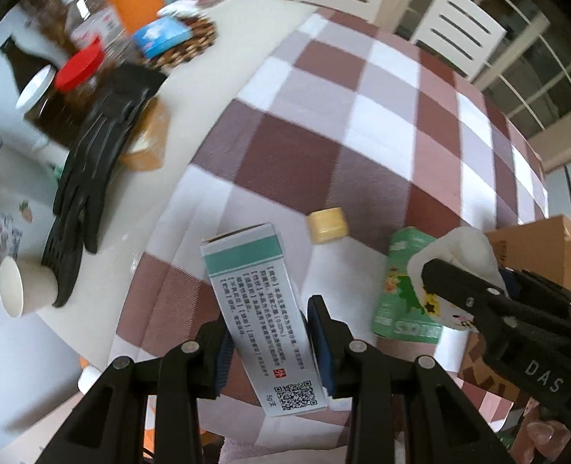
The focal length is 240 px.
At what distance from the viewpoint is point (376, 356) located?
70 millimetres

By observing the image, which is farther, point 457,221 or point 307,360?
point 457,221

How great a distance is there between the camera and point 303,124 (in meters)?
0.284

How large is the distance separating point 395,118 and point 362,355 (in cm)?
35.1

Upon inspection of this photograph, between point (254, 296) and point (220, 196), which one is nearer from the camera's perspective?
point (254, 296)

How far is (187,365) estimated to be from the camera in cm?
6.6

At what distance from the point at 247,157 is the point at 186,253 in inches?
5.17

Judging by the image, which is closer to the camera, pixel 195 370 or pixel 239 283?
pixel 195 370

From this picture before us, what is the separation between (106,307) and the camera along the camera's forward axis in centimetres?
22.5

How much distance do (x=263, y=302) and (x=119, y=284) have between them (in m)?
0.242

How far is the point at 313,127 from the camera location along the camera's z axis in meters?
0.285

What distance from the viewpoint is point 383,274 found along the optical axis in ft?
0.851

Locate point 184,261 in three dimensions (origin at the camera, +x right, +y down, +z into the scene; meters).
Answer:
(-0.110, 0.032, 0.239)

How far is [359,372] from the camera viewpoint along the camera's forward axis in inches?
2.58

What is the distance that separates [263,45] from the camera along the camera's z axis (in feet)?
1.034

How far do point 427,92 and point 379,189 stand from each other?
0.272 m

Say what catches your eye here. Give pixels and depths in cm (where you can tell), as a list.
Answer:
- white medicine box (264, 318): 9.4 cm
- black glove (90, 161): 18.3 cm
- white paper cup (16, 292)
- small tan box (148, 138): 21.6 cm

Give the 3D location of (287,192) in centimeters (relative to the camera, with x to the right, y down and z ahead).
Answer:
(0.2, -4.5, 26.5)
